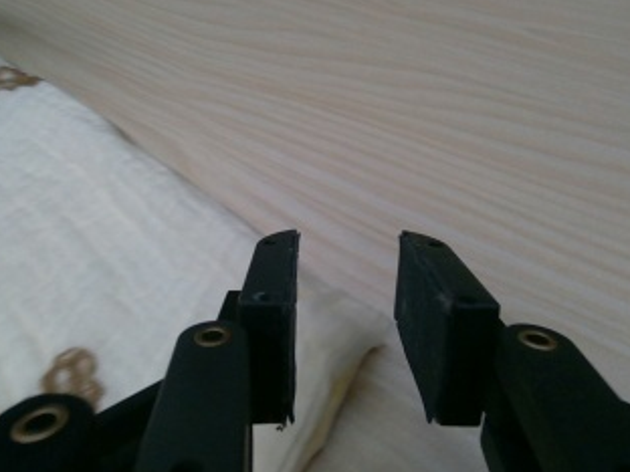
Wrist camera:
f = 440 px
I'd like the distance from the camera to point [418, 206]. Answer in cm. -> 17.5 centimeters
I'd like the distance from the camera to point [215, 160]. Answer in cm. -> 19.7 centimeters
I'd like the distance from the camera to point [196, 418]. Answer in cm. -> 5.3 centimeters
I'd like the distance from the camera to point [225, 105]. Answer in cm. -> 21.7 centimeters
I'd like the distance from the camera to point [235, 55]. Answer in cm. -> 23.9 centimeters
